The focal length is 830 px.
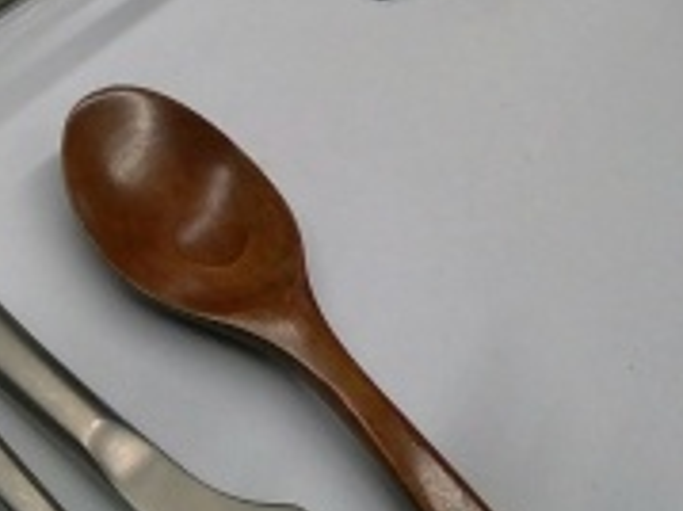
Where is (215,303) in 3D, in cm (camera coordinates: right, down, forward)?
(-2.5, 0.9, 16.4)

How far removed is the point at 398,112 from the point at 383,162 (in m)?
0.021

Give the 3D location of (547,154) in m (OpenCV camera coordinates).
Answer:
(0.054, -0.027, 0.224)

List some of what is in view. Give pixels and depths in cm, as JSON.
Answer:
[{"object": "wooden spoon", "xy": [227, 253], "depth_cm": 17.2}]

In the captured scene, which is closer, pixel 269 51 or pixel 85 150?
pixel 85 150

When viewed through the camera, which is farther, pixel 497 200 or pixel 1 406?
pixel 497 200

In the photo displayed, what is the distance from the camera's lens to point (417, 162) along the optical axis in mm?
215

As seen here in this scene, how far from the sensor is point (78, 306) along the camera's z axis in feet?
0.554

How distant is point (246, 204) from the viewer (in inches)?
7.07

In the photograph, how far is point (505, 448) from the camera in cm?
16.3

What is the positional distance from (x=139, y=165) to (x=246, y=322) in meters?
0.044

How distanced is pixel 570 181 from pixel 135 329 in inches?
4.66

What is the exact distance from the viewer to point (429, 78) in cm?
24.0

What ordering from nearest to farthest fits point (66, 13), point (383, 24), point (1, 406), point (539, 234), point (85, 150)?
point (1, 406) → point (85, 150) → point (539, 234) → point (66, 13) → point (383, 24)

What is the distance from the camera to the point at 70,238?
18.0 cm

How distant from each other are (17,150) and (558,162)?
0.139 meters

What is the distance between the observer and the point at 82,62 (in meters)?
0.220

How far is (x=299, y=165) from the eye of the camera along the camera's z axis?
20.7 centimetres
